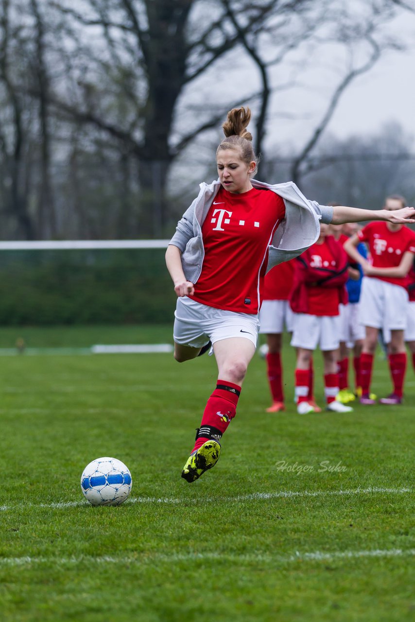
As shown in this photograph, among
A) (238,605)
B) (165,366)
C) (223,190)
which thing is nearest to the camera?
(238,605)

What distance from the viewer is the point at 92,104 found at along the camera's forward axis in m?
54.1

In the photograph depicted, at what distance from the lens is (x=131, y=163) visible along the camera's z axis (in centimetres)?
4984

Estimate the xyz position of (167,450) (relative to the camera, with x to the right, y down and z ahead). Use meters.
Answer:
(-0.31, 1.10, 11.98)

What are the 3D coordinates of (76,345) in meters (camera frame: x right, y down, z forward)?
(-3.68, 0.96, 42.91)

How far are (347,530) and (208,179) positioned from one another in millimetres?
41131

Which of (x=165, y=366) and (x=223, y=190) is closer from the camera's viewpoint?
(x=223, y=190)

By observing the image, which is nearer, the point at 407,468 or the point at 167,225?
the point at 407,468

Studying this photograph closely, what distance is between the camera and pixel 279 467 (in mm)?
10234

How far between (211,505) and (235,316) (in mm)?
1675

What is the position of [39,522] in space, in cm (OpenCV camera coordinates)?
(-83, 104, 754)

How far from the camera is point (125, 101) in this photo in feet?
177

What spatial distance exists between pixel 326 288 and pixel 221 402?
317 inches

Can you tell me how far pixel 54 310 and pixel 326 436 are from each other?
34182mm

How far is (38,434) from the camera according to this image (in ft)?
45.7

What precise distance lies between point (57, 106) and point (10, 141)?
2.20 metres

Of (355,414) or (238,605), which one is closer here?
(238,605)

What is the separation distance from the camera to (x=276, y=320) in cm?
1683

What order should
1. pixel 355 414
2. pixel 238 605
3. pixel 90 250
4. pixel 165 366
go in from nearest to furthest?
1. pixel 238 605
2. pixel 355 414
3. pixel 165 366
4. pixel 90 250

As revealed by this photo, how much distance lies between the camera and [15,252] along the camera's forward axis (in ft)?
153

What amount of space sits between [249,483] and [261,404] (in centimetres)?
918

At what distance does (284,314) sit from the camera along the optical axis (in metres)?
17.1

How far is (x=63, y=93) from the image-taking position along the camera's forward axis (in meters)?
54.8
